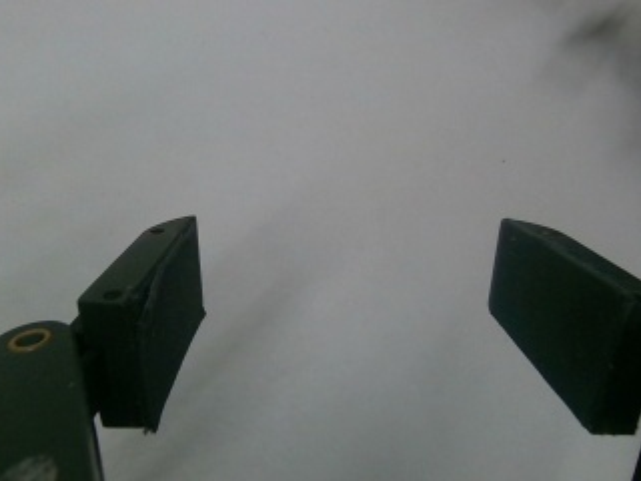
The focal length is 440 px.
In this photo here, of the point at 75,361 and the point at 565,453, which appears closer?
the point at 75,361

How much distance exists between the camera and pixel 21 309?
0.448 ft

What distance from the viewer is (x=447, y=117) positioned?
236mm

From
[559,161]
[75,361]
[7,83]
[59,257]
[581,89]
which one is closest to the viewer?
[75,361]

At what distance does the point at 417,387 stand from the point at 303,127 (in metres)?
0.123

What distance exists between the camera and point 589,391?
7.7cm

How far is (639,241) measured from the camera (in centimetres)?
23.8

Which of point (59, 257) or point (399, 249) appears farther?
point (399, 249)

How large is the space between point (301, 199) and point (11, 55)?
0.444 ft

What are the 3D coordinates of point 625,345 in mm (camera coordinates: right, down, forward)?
(49, 17, 72)

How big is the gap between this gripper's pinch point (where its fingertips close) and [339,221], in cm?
7.6

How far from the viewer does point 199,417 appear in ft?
0.459

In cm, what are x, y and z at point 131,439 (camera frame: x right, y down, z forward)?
(-5.9, 6.2, 13.2)

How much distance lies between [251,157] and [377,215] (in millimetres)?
61

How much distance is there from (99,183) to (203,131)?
48 millimetres

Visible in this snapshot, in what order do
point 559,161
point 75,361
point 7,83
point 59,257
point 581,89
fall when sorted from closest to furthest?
point 75,361 < point 59,257 < point 7,83 < point 559,161 < point 581,89

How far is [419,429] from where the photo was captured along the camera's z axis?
0.160m

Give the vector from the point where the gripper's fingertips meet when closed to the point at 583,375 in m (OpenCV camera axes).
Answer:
(0.041, 0.022, -0.034)

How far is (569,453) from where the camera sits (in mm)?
174

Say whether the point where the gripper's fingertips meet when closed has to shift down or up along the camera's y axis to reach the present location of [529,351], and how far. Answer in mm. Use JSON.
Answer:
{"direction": "down", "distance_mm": 21}

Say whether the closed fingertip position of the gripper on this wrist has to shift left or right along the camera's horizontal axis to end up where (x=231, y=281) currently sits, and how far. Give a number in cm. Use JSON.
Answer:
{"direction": "left", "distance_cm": 3.9}

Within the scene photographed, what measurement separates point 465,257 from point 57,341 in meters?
0.172

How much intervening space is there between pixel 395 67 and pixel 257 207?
0.403 ft

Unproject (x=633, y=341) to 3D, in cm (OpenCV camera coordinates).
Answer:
(5.0, 1.6, 7.1)

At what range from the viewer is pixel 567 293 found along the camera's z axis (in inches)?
3.21

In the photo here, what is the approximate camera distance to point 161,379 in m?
0.076

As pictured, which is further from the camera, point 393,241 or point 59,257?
point 393,241
